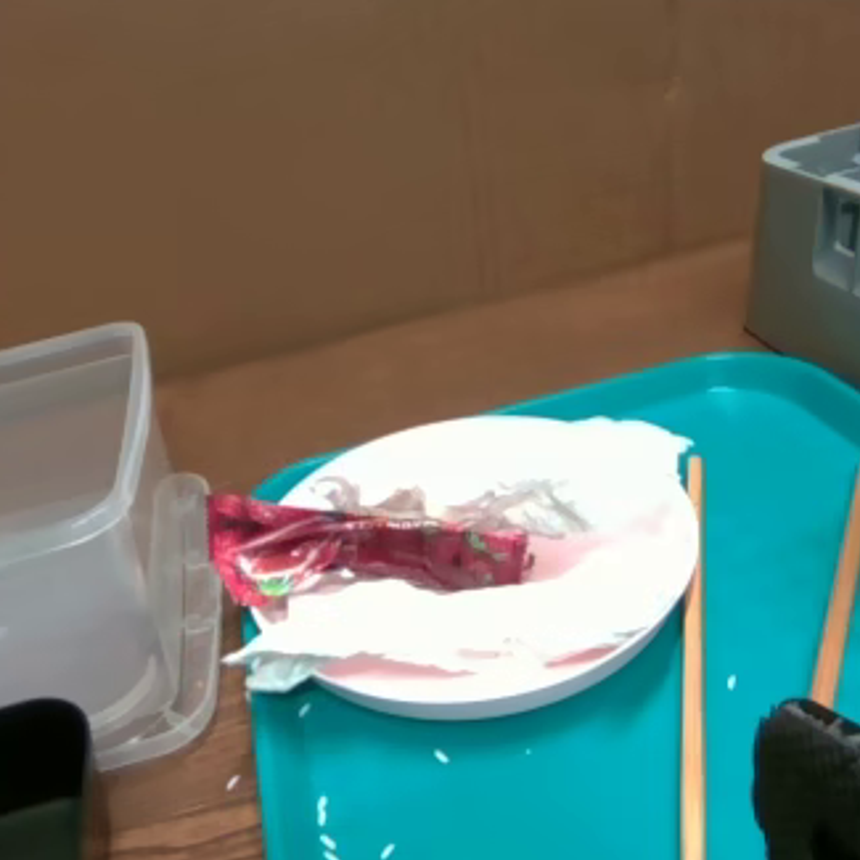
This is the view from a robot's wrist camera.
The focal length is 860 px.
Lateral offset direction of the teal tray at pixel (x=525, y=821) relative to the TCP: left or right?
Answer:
Right
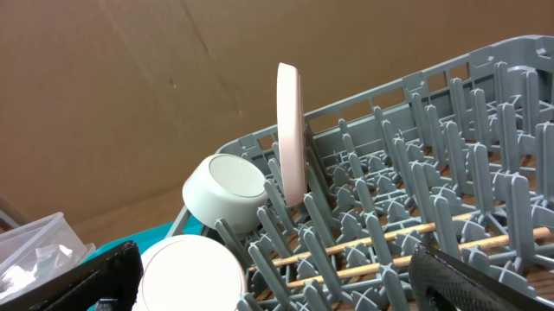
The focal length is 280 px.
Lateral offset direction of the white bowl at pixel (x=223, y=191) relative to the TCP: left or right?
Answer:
Left
